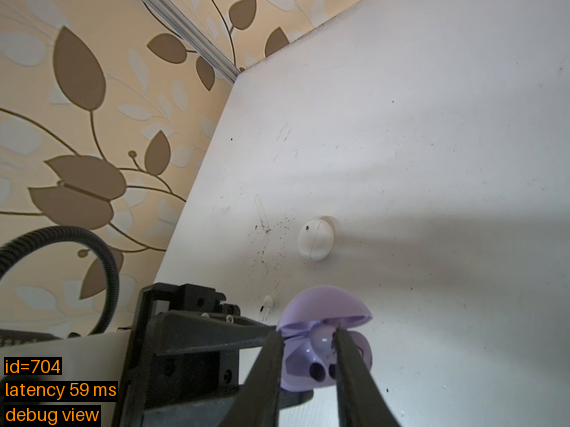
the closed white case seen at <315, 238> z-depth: 29 centimeters
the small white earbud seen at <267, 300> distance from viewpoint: 32 centimeters
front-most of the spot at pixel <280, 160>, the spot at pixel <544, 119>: the spot at pixel <544, 119>
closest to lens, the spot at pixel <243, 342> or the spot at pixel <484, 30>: the spot at pixel <243, 342>
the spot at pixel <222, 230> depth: 47 centimeters
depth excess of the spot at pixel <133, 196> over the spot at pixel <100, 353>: 49 centimeters
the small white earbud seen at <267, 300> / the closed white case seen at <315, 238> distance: 10 centimeters
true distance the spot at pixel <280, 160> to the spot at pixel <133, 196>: 42 centimeters
